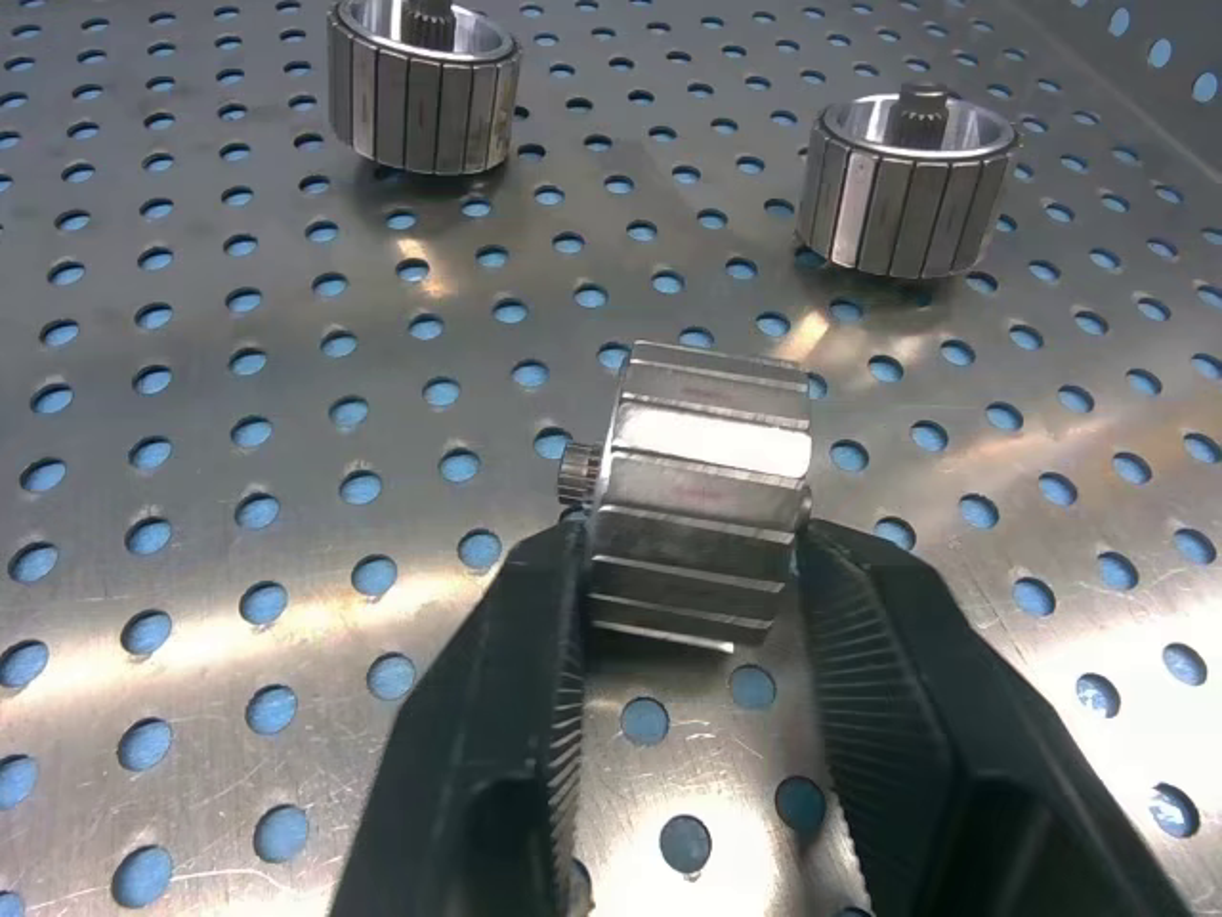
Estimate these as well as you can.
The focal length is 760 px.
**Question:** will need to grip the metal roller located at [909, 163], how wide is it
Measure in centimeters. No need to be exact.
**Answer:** approximately 4 centimeters

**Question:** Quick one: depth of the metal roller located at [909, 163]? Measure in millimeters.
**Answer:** approximately 148 millimeters

